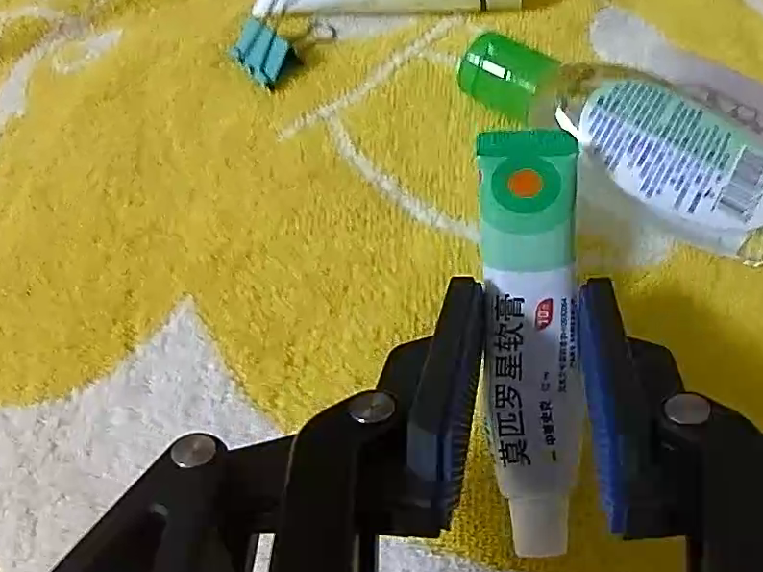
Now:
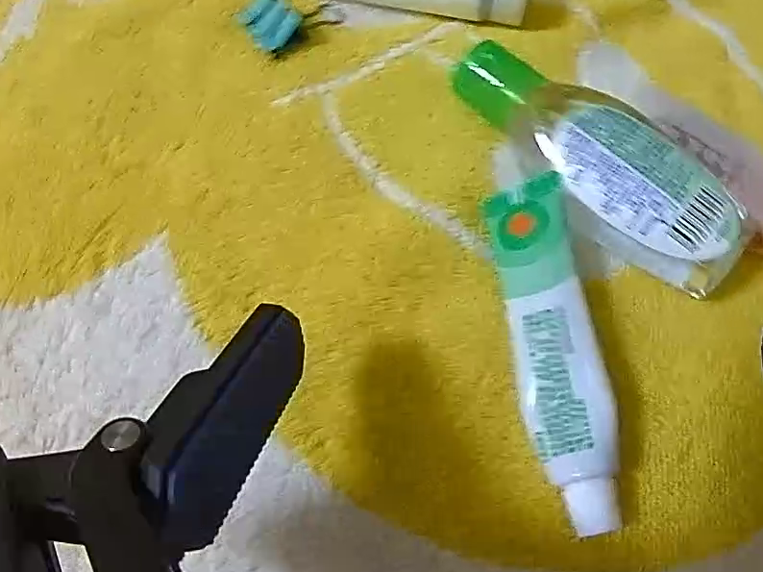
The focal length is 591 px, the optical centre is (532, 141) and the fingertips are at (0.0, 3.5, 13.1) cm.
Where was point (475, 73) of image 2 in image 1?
[482, 68]
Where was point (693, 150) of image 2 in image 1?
[725, 110]
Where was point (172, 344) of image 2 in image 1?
[218, 412]
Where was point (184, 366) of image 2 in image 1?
[236, 431]
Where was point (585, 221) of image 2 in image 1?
[626, 207]
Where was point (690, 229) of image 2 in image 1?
[738, 197]
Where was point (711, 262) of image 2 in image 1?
out of view
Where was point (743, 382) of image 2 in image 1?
out of view
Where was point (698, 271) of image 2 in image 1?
[753, 239]
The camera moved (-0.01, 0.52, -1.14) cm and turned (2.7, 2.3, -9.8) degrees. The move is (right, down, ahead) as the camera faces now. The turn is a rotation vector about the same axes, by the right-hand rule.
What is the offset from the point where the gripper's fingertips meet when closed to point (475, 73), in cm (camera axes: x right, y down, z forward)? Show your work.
Match in image 1: (482, 68)
Lens distortion: small
Without the rotation = (482, 68) rotated by (-2.7, -2.3, 9.8) degrees = (469, 86)
Disparity in y = 86 - 73 = 13 px
Pixels from centre = 86 - 141 = -55 px
Depth = (focal length × move down - pixels from centre × move ahead) / disparity = (591 × 0.52 - (-55) × (-1.14)) / 13 = (307.32 - 62.7) / 13 = 244.62 / 13 = 18.8 cm
Right of the camera = (x - centre x) × depth / focal length = (475 - 532) × 18.8 / 591 = -1.8 cm
Down from the camera = (y - centre y) × depth / focal length = (73 - 141) × 18.8 / 591 = -2.2 cm
Offset = (right, down, depth) - fingertips = (-1.8, -2.2, 18.8) - (0.0, 3.5, 13.1) = (-1.8, -5.7, 5.7) cm
Would the fingertips close on that exact spot? no
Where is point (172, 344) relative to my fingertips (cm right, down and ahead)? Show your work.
Match in image 1: (218, 412)
Lens distortion: large, but it has little effect on this depth
Without the rotation = (218, 412) rotated by (-2.7, -2.3, 9.8) degrees = (133, 391)
Disparity in y = 391 - 344 = 47 px
Pixels from centre = 391 - 141 = 250 px
Depth = (focal length × move down - pixels from centre × move ahead) / disparity = (591 × 0.52 - 250 × (-1.14)) / 47 = (307.32 - (-285)) / 47 = 592.32 / 47 = 12.6 cm
Right of the camera ≈ -9.3 cm
Down from the camera ≈ 5.3 cm
Offset = (right, down, depth) - fingertips = (-9.3, 5.3, 12.6) - (0.0, 3.5, 13.1) = (-9.3, 1.8, -0.5) cm
Would the fingertips close on that exact spot? no
